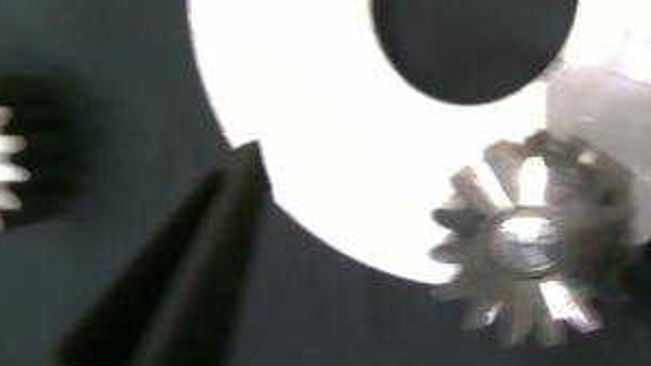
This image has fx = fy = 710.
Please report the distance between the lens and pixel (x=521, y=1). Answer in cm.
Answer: about 15.7 cm
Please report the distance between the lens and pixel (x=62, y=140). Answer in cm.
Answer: about 20.5 cm
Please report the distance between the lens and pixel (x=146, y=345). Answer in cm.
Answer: about 8.7 cm
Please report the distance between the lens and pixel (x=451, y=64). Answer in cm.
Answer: about 16.4 cm
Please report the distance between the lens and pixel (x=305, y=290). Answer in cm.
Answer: about 18.9 cm
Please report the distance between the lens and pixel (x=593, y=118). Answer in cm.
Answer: about 14.9 cm
